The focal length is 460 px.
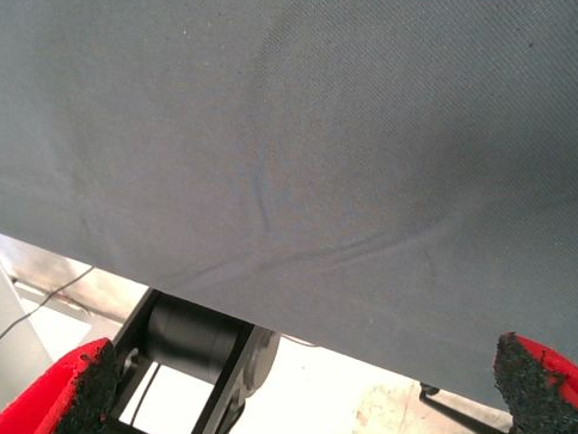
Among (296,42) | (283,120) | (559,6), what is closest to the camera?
(559,6)

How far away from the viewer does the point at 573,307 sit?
0.627 ft

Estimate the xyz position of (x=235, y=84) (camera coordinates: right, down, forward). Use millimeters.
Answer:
(-21, -53, 186)

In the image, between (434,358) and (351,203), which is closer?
(351,203)

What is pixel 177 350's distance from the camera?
59.7 centimetres

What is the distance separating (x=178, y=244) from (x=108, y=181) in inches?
2.03

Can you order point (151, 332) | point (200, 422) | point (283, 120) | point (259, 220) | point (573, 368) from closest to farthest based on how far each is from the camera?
point (573, 368), point (283, 120), point (259, 220), point (200, 422), point (151, 332)

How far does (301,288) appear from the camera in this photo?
24.4cm

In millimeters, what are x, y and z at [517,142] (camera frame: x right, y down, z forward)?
(77, -25, 161)

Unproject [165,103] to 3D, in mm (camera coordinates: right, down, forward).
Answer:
(-55, -50, 203)

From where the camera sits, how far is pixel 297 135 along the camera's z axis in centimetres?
19.0

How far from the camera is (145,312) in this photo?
0.603m

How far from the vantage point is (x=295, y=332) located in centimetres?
26.9

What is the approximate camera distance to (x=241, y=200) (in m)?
0.222

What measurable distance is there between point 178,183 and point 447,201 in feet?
0.414

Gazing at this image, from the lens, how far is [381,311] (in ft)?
0.763

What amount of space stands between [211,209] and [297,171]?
5.6cm

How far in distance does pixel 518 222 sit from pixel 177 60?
0.485 feet

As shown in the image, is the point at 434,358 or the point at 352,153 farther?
the point at 434,358

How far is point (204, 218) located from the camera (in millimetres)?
238

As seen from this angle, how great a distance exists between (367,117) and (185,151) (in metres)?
0.087

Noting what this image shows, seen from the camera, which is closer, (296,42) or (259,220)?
(296,42)

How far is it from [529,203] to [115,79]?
7.00 inches
